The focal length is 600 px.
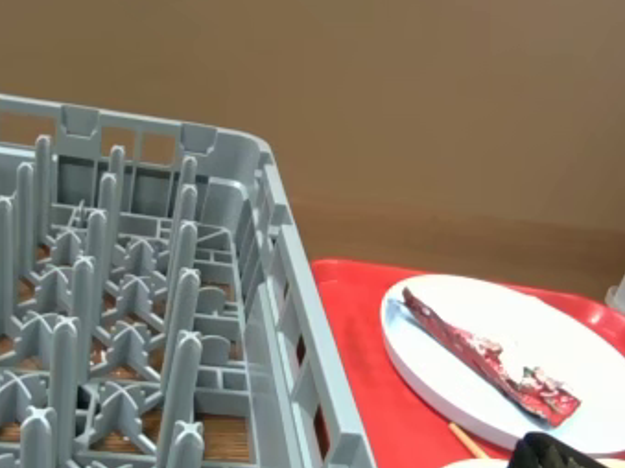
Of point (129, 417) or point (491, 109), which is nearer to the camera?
point (129, 417)

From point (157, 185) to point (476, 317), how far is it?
0.919 ft

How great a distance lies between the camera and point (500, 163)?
712mm

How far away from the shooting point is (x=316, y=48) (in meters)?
0.597

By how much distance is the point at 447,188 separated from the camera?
2.332ft

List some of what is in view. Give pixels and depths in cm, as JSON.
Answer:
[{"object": "red tray", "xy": [358, 345], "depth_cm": 43.1}]

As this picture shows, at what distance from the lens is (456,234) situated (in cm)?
66.8

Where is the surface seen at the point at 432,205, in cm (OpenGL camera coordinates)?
(13.4, 3.2, -71.6)

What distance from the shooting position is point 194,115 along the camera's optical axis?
1.954ft

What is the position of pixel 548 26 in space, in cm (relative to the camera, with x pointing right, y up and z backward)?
(23.3, 20.8, -64.8)

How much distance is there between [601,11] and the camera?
0.655 m

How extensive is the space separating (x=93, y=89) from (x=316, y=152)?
23.8cm

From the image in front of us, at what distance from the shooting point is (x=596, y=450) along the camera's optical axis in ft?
1.255

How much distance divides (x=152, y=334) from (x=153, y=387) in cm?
6.3

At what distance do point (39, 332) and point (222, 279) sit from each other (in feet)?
0.533

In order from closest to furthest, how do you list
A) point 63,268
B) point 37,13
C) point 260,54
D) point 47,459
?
point 47,459
point 63,268
point 37,13
point 260,54

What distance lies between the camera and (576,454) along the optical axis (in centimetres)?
8.7

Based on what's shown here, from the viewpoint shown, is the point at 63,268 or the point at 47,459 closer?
the point at 47,459
